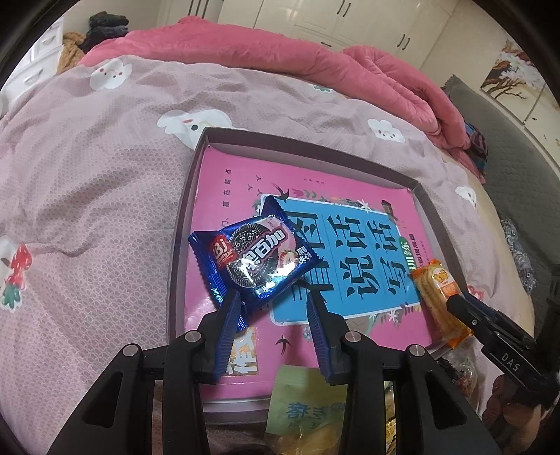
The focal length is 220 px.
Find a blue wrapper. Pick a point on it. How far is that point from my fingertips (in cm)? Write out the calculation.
Where the fingertips would meet: at (275, 296), depth ≈ 13.1 cm
Blue wrapper: at (257, 256), depth ≈ 13.1 cm
Forward = object depth - fingertip depth = 13.1 - 13.1 = 0.0 cm
Right of the fingertips ≈ -1.1 cm
Down from the fingertips ≈ -2.5 cm
Distance = √(forward² + right² + down²) = √(0.0² + (-1.1)² + (-2.5)²) = 2.7 cm
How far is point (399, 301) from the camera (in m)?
0.177
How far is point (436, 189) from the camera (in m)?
0.308
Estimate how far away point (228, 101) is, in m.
0.244
